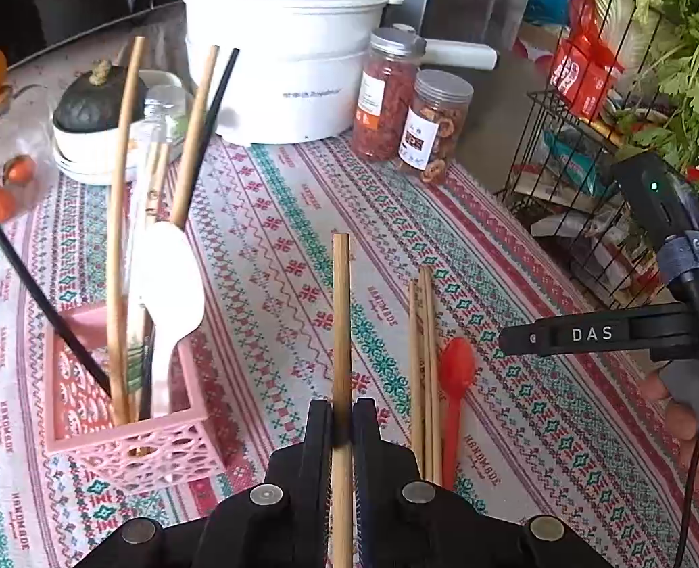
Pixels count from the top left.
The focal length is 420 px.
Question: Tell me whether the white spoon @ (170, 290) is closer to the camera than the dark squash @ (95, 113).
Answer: Yes

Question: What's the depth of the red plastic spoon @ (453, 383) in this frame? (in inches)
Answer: About 11.3 inches

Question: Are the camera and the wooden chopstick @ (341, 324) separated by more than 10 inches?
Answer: No

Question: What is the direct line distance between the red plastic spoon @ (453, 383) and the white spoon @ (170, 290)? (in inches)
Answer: About 8.2 inches

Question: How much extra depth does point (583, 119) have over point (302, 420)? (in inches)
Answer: About 6.8 inches

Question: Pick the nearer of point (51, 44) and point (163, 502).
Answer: Point (163, 502)

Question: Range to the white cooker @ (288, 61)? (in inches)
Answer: About 14.3 inches

